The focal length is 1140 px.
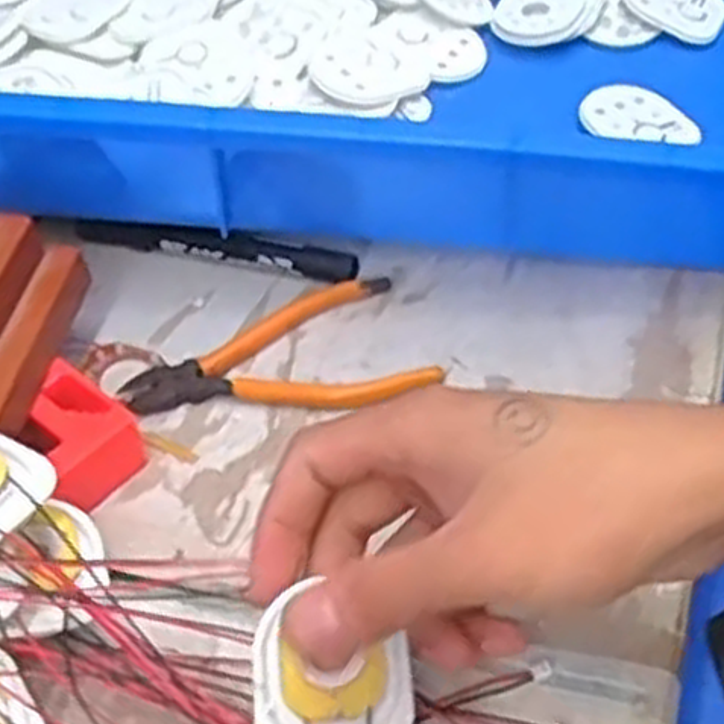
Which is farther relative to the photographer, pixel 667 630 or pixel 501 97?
pixel 501 97

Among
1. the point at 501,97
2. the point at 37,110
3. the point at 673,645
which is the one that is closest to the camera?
the point at 673,645

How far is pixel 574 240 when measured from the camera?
50.8 centimetres

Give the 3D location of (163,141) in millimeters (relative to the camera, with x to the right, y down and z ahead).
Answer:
(-81, -90, 477)

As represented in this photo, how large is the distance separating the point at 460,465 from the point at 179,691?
5.29 inches

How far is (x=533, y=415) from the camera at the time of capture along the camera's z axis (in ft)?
1.08

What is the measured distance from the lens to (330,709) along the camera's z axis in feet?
1.16

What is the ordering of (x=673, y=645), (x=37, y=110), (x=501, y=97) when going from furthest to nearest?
(x=501, y=97), (x=37, y=110), (x=673, y=645)

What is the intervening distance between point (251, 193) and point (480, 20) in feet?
0.63

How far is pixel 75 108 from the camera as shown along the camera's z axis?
0.47m

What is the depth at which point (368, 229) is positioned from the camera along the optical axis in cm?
51.8

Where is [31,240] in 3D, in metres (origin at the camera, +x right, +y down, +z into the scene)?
(-0.135, -0.049, 0.475)

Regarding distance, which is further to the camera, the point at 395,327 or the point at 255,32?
the point at 255,32

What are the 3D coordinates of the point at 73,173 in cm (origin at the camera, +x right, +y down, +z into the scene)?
(-12.5, -8.2, 50.7)

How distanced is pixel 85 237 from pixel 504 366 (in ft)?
0.69

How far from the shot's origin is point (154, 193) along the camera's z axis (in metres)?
0.51

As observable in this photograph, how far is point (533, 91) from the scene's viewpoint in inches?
22.86

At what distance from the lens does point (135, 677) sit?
38.8 cm

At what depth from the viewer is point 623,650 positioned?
0.39m

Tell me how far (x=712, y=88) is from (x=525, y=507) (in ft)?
1.11

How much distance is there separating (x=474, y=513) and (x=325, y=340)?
0.655 ft

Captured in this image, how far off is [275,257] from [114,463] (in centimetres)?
13.4

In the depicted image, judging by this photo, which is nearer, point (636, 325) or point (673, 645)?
point (673, 645)
